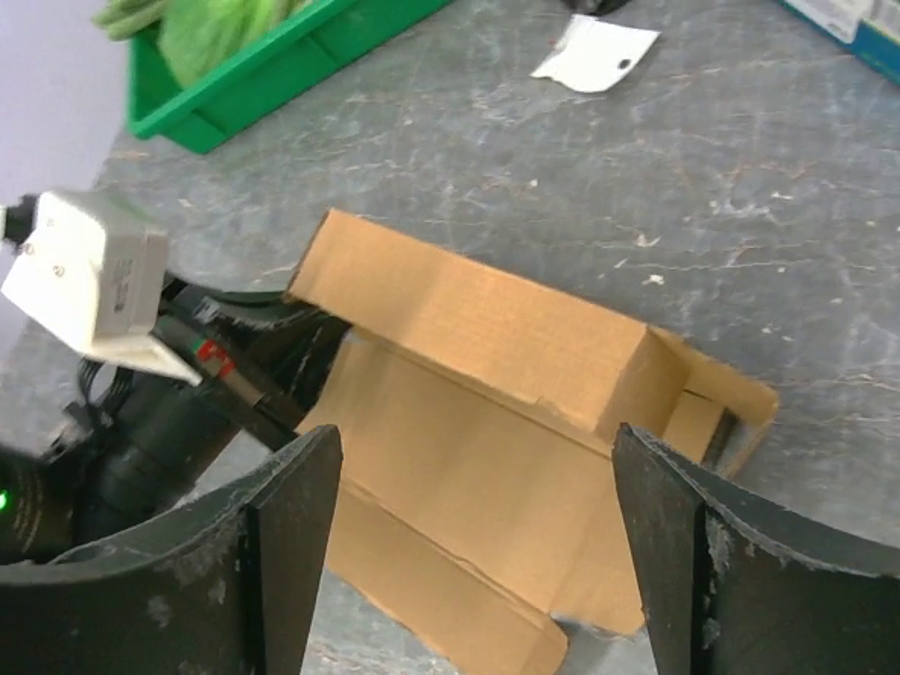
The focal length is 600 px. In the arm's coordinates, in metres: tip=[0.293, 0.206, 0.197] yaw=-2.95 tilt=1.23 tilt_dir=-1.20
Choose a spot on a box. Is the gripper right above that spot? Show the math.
Box: at (508, 497)
Spot straight below the gripper: (636, 495)
Gap right in the picture: about -0.072 m
Gap up in the picture: about 0.003 m
Picture right, in the arm's axes = (cos(yaw), sin(yaw)) = (cos(-2.95), sin(-2.95)) = (-0.982, -0.190)
Picture up, in the arm's axes = (-sin(yaw), cos(yaw)) = (0.190, -0.982)
Move = gap right * picture right + gap up * picture up = -0.072 * (-0.982, -0.190) + 0.003 * (0.190, -0.982) = (0.071, 0.011) m
Target = tip + move = (0.293, 0.206) + (0.071, 0.011) = (0.364, 0.217) m
Length of the move = sqrt(0.071^2 + 0.011^2) = 0.072 m
Lined up (within 0.02 m)? 0.072 >= 0.02, so no
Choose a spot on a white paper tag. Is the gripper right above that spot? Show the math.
White paper tag: at (842, 29)
Spot straight below the gripper: (636, 495)
Gap right in the picture: about 0.133 m
Gap up in the picture: about 0.227 m
Picture right, in the arm's axes = (cos(yaw), sin(yaw)) = (cos(-2.95), sin(-2.95)) = (-0.982, -0.190)
Picture up, in the arm's axes = (-sin(yaw), cos(yaw)) = (0.190, -0.982)
Move = gap right * picture right + gap up * picture up = 0.133 * (-0.982, -0.190) + 0.227 * (0.190, -0.982) = (-0.087, -0.248) m
Target = tip + move = (0.293, 0.206) + (-0.087, -0.248) = (0.206, -0.042) m
Length of the move = sqrt((-0.087)^2 + (-0.248)^2) = 0.263 m
Lined up (within 0.02 m)? 0.263 >= 0.02, so no
